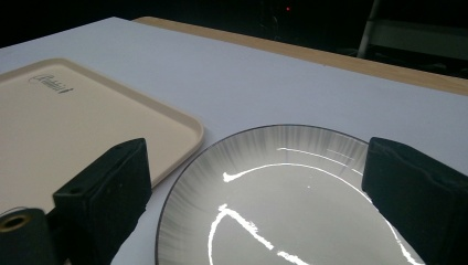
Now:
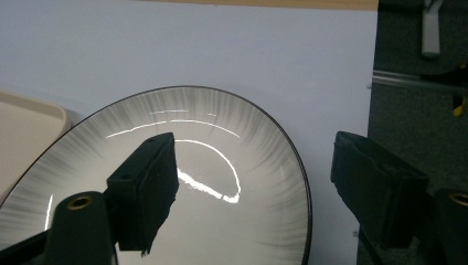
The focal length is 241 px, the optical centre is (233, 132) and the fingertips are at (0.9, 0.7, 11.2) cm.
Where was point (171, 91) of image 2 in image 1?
[309, 129]
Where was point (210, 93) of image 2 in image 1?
[347, 140]
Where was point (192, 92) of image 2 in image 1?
[329, 135]
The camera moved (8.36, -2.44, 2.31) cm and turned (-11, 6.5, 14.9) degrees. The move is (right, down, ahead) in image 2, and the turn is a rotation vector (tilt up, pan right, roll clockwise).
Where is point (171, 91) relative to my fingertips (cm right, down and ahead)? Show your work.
In image 1: (309, 129)
Lens distortion: small
Corrected for the turn = (309, 129) rotated by (11, -6.5, -14.9) degrees = (272, 67)
Disparity in x = 272 - 171 = 101 px
Pixels from centre = 272 - 233 = 39 px
Depth = (focal length * move right - pixels from centre * move ahead) / disparity = (241 * 8.36 - 39 * 2.31) / 101 = (2014.76 - 90.09) / 101 = 1924.67 / 101 = 19.1 cm
Right of the camera = (x - centre x) * depth / focal length = (171 - 233) * 19.1 / 241 = -4.9 cm
Down from the camera = (y - centre y) * depth / focal length = (91 - 132) * 19.1 / 241 = -3.2 cm
From the fingertips = (right, down, depth) - fingertips = (-4.9, -3.2, 19.1) - (0.9, 0.7, 11.2) = (-5.8, -3.9, 7.9) cm
If I closed now, would that point be between the fingertips? no
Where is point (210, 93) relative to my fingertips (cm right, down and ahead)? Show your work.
In image 1: (347, 140)
Lens distortion: small
Corrected for the turn = (347, 140) rotated by (11, -6.5, -14.9) degrees = (310, 69)
Disparity in x = 310 - 210 = 100 px
Pixels from centre = 310 - 233 = 77 px
Depth = (focal length * move right - pixels from centre * move ahead) / disparity = (241 * 8.36 - 77 * 2.31) / 100 = (2014.76 - 177.87) / 100 = 1836.89 / 100 = 18.4 cm
Right of the camera = (x - centre x) * depth / focal length = (210 - 233) * 18.4 / 241 = -1.8 cm
Down from the camera = (y - centre y) * depth / focal length = (93 - 132) * 18.4 / 241 = -3.0 cm
From the fingertips = (right, down, depth) - fingertips = (-1.8, -3.0, 18.4) - (0.9, 0.7, 11.2) = (-2.7, -3.7, 7.2) cm
If I closed now, would that point be between the fingertips? no
